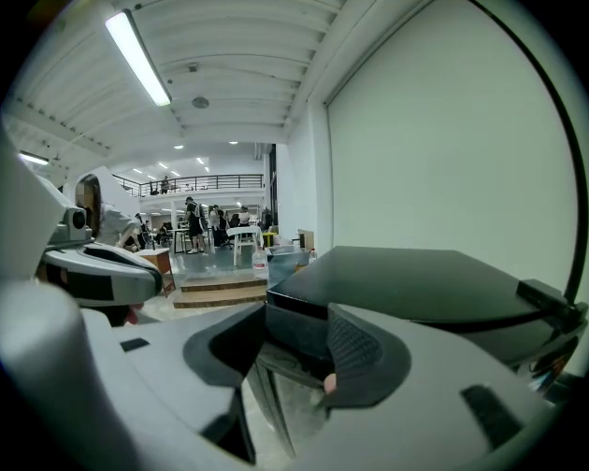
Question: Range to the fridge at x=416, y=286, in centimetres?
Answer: about 14.0 centimetres

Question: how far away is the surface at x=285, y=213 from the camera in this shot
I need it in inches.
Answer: about 112.4 inches

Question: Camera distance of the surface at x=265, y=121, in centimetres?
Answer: about 208.7 centimetres

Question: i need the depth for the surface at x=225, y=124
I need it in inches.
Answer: about 80.5 inches

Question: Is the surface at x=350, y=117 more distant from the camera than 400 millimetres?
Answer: yes

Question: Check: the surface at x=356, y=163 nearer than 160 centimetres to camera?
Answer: yes

